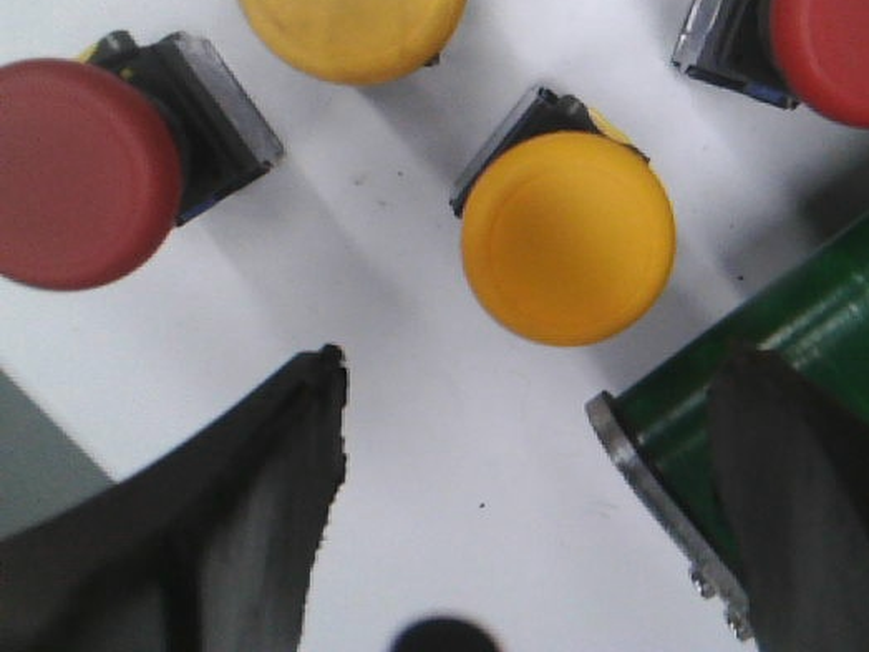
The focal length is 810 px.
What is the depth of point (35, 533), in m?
0.070
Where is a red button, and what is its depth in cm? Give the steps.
Location: (90, 163)
Edges: (91, 67), (91, 286)
Size in pixels = 286 - 67 = 219 px
Real size ~ 3.6 cm
Distance = focal length * real size / size in pixels = 810 * 3.6 / 219 = 13.3 cm
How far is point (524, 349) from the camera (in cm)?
22.6
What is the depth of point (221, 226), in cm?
21.2
